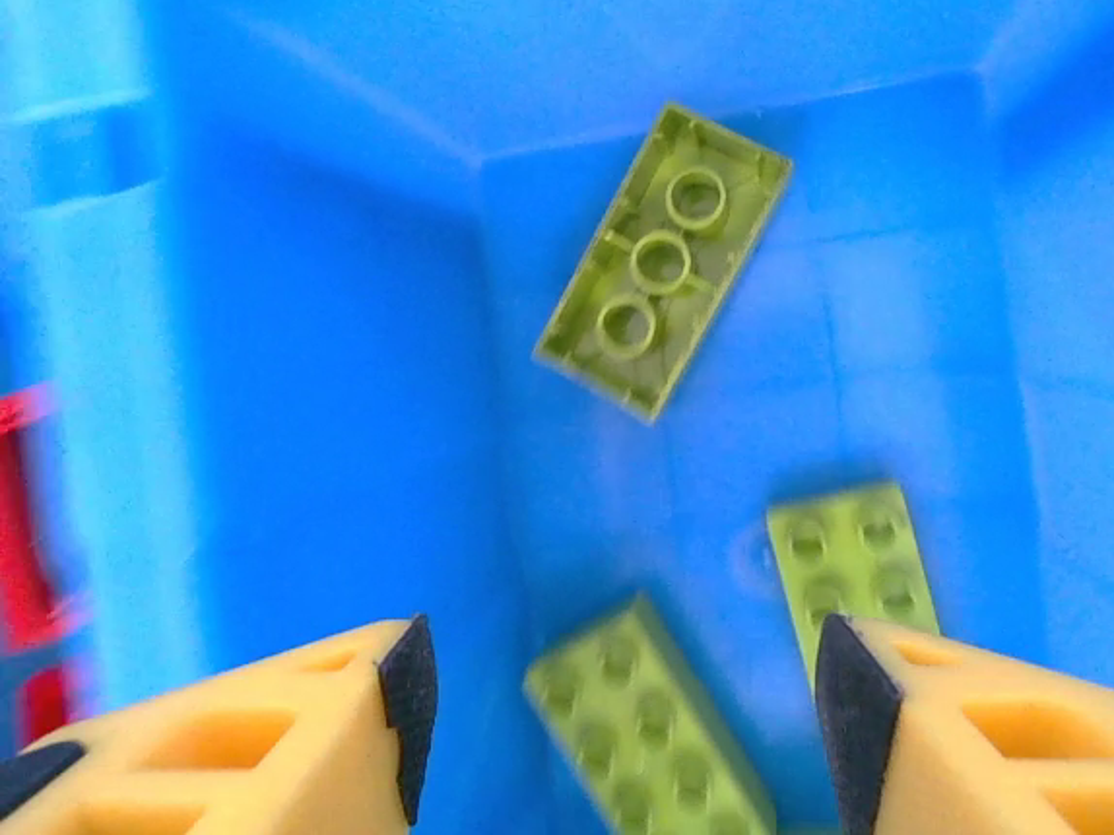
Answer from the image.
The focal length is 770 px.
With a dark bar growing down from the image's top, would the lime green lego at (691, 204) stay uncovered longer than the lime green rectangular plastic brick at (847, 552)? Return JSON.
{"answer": "no"}
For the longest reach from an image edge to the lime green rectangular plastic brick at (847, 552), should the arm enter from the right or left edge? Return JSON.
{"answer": "left"}
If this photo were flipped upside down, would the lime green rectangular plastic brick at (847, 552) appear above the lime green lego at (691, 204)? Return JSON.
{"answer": "yes"}
